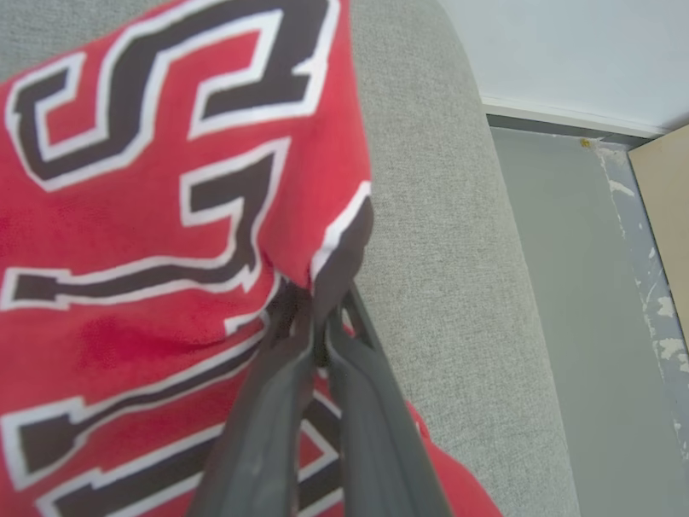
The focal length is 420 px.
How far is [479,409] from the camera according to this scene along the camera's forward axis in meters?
0.181

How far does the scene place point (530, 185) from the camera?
2.241 feet

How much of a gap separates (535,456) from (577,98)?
0.571m

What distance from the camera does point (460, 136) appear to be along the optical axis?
23.2 cm

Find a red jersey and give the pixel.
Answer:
(43, 275)

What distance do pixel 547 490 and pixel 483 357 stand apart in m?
0.067

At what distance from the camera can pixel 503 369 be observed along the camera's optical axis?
0.193 meters

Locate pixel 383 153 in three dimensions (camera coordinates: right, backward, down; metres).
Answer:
(0.018, -0.199, -0.049)

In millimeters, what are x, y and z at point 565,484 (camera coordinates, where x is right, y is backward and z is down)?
(104, -192, 106)

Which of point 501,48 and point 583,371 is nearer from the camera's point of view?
point 501,48

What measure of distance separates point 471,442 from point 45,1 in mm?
238

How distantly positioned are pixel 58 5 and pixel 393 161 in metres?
0.146

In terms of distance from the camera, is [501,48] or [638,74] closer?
[501,48]

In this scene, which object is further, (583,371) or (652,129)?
(652,129)

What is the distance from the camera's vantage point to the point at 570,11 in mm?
448

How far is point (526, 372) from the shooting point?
0.200 meters

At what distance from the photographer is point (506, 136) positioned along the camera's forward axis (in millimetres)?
693

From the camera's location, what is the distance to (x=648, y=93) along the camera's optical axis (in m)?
0.606
